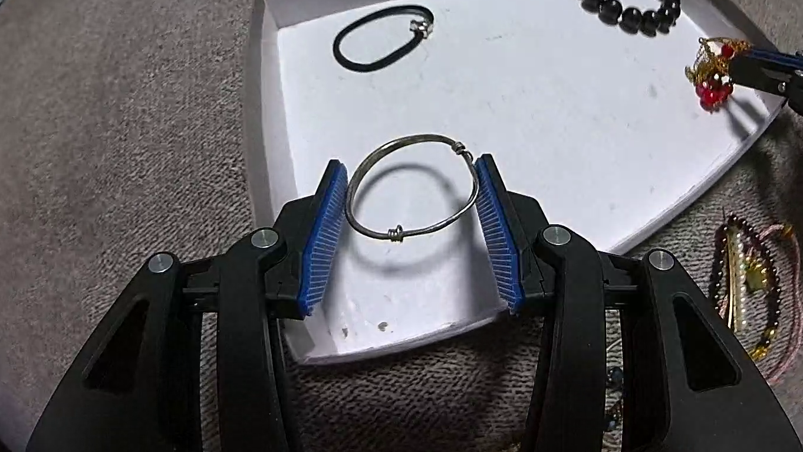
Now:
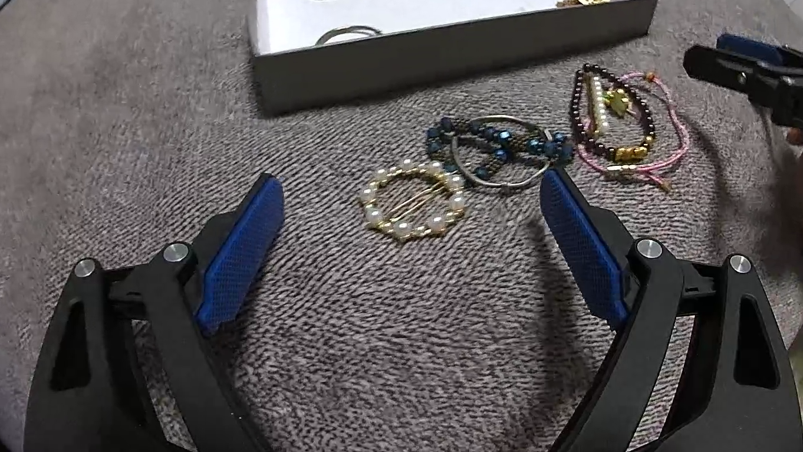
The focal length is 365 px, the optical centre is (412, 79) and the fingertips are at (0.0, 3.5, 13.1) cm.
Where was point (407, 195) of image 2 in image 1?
out of view
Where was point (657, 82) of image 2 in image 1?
[792, 240]
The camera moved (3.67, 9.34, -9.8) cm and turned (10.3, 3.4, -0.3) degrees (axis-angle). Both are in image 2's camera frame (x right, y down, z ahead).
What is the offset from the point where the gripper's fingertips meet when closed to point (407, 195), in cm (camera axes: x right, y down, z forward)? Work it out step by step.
In image 1: out of view, so can't triangulate
Estimated depth ≈ 13.6 cm
Right of the camera ≈ -0.2 cm
Down from the camera ≈ 4.5 cm
From the fingertips = (right, down, depth) − fingertips = (-0.2, 4.5, 13.6) − (0.0, 3.5, 13.1) = (-0.2, 1.0, 0.5) cm
Between the fingers? maybe
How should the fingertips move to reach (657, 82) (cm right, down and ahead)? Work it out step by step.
In image 1: (792, 240)
Lens distortion: too large to triangulate
Estimated depth ≈ 18.9 cm
Right of the camera ≈ 15.2 cm
Down from the camera ≈ 0.2 cm
From the fingertips = (right, down, depth) − fingertips = (15.2, 0.2, 18.9) − (0.0, 3.5, 13.1) = (15.2, -3.3, 5.8) cm
Between the fingers? no
